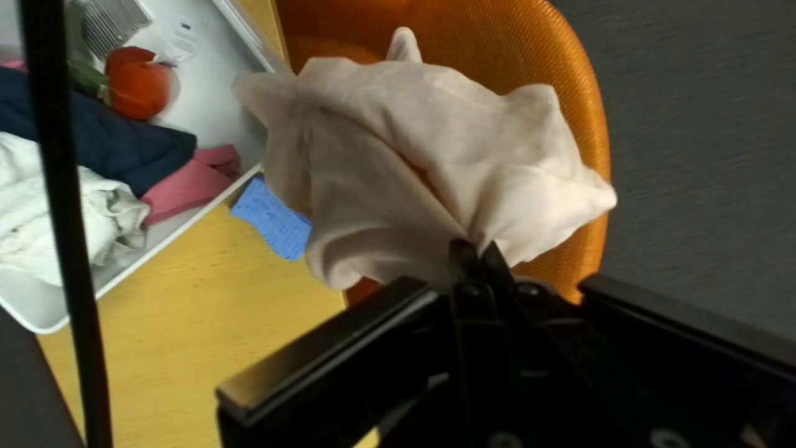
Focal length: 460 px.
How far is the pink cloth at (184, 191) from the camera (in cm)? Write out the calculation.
Real size ≈ 14.6 cm
Opposite edges: (144, 225), (235, 149)
Size in pixels = √((235 - 144)² + (225 - 149)²) = 119 px
Depth = focal length · real size / size in pixels = 460 · 14.6 / 119 = 56.4 cm
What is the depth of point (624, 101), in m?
1.350
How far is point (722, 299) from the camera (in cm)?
150.3
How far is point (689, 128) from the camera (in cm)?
136.7
